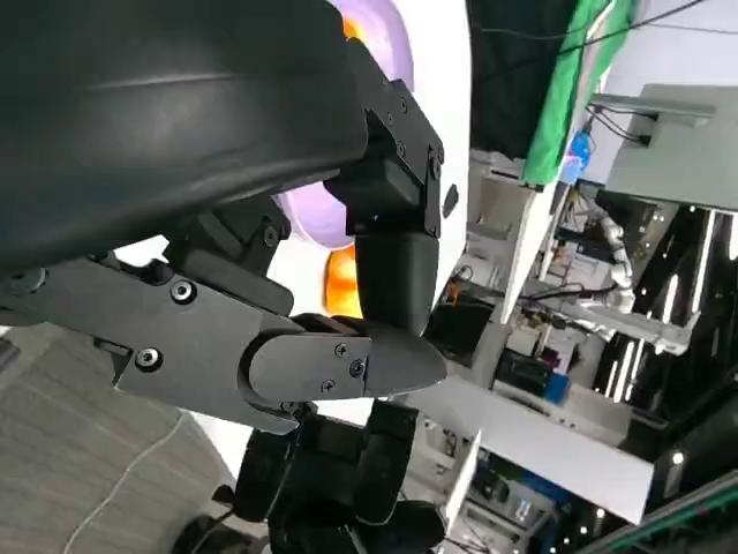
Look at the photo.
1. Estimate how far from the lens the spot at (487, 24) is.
0.88 meters.
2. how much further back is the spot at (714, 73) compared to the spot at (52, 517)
1.01 meters.
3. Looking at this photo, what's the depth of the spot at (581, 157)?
1.51 meters.
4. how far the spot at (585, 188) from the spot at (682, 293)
2.19 meters.
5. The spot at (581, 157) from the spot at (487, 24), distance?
0.79 meters.
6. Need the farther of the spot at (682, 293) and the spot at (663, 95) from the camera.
The spot at (682, 293).
